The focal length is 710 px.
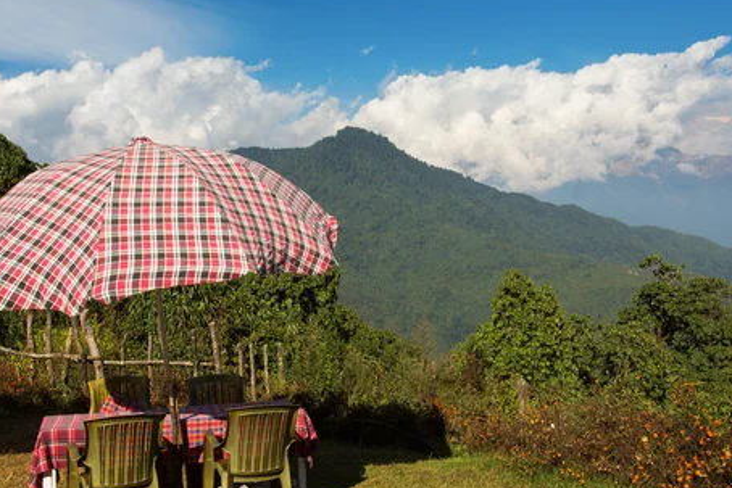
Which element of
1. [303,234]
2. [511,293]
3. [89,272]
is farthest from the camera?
[511,293]

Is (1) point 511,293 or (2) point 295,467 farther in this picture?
(1) point 511,293

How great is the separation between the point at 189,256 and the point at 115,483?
1792 millimetres

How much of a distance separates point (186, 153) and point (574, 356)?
588 inches

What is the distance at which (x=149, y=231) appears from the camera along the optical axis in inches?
161

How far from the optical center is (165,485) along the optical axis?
5.39 metres

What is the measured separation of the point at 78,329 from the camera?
11278 millimetres

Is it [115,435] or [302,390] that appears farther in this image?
[302,390]

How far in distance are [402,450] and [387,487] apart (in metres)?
1.92

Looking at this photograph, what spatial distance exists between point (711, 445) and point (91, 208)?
17.0ft

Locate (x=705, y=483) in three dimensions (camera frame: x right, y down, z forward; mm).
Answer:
(2773, 1964, 5750)

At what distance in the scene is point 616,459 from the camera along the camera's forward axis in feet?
21.2

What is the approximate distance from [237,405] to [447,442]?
3.28 meters

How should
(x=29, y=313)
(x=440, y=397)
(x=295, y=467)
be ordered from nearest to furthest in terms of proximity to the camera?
(x=295, y=467)
(x=440, y=397)
(x=29, y=313)

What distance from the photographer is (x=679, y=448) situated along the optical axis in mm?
6080

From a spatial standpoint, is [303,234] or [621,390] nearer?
[303,234]

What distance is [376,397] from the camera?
940 centimetres

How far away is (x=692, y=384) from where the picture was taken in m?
6.63

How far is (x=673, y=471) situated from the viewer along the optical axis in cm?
595

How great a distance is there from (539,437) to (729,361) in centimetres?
1887

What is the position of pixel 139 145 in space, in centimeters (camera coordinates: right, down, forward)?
(-158, -69, 494)

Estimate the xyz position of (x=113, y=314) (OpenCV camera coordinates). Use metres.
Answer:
(-4.96, 1.40, 13.85)

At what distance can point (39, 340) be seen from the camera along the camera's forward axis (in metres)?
13.2
